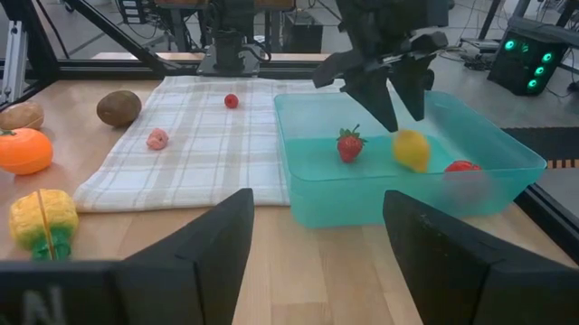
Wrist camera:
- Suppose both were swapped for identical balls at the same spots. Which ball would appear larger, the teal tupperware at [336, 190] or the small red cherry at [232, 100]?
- the teal tupperware
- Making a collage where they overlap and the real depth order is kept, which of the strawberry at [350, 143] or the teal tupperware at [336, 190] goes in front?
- the teal tupperware
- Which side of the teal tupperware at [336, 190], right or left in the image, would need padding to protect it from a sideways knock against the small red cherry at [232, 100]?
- left
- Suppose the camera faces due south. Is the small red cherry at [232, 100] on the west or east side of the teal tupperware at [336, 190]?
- east
